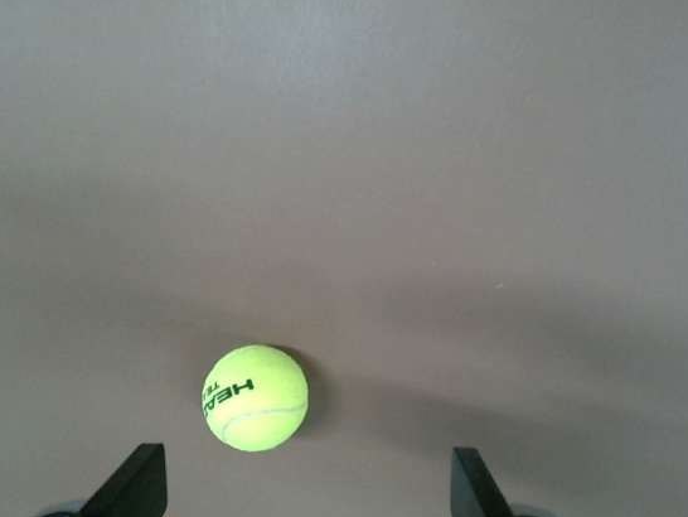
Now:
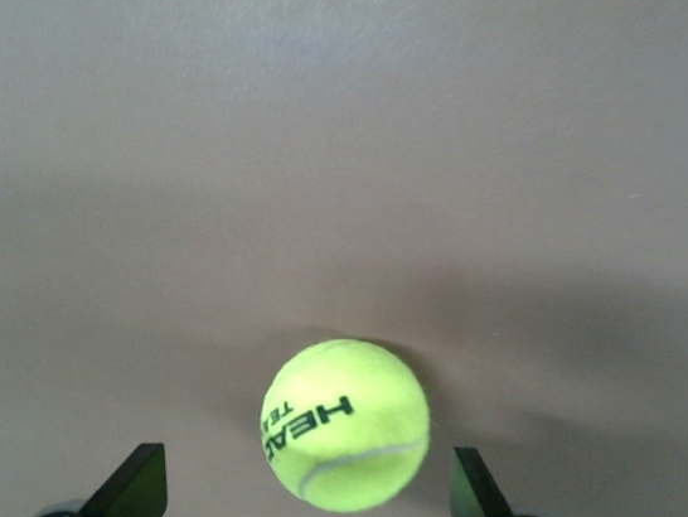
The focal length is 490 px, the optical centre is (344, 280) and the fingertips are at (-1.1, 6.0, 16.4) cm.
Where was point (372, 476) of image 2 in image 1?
[265, 428]
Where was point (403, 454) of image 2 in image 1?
[285, 415]
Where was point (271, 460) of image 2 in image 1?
[206, 417]
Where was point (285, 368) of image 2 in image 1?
[218, 362]
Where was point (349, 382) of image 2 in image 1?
[254, 371]
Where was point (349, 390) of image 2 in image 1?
[253, 375]
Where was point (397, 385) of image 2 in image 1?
[284, 374]
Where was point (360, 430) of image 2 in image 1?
[258, 399]
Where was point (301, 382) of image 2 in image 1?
[226, 371]
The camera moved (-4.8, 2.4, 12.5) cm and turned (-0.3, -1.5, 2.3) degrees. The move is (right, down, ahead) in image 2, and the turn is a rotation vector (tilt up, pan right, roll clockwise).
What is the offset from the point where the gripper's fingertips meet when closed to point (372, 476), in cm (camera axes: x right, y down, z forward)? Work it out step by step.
Same point in image 1: (265, 428)
Lens distortion: small
With the camera's turn undone = (265, 428) rotated by (0.3, 1.5, -2.3) degrees = (284, 427)
Disparity in x = 284 - 372 = -88 px
Pixels from centre = 284 - 344 = -60 px
Depth = (focal length × move right - pixels from centre × move ahead) / disparity = (490 × (-4.8) - (-60) × 12.5) / (-88) = (-2352 - (-750)) / (-88) = -1602 / (-88) = 18.2 cm
Right of the camera = (x - centre x) × depth / focal length = (372 - 344) × 18.2 / 490 = 1.0 cm
Down from the camera = (y - centre y) × depth / focal length = (476 - 280) × 18.2 / 490 = 7.3 cm
From the fingertips = (right, down, depth) - fingertips = (1.0, 7.3, 18.2) - (-1.1, 6.0, 16.4) = (2.1, 1.3, 1.8) cm
Would the fingertips close on that exact spot? no
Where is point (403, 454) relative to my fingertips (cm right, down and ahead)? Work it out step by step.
Same point in image 1: (285, 415)
Lens distortion: small
With the camera's turn undone = (285, 415) rotated by (0.3, 1.5, -2.3) degrees = (303, 414)
Disparity in x = 303 - 403 = -100 px
Pixels from centre = 303 - 344 = -41 px
Depth = (focal length × move right - pixels from centre × move ahead) / disparity = (490 × (-4.8) - (-41) × 12.5) / (-100) = (-2352 - (-512.5)) / (-100) = -1839.5 / (-100) = 18.4 cm
Right of the camera = (x - centre x) × depth / focal length = (403 - 344) × 18.4 / 490 = 2.2 cm
Down from the camera = (y - centre y) × depth / focal length = (454 - 280) × 18.4 / 490 = 6.5 cm
From the fingertips = (right, down, depth) - fingertips = (2.2, 6.5, 18.4) - (-1.1, 6.0, 16.4) = (3.3, 0.5, 2.0) cm
Would the fingertips close on that exact spot? no
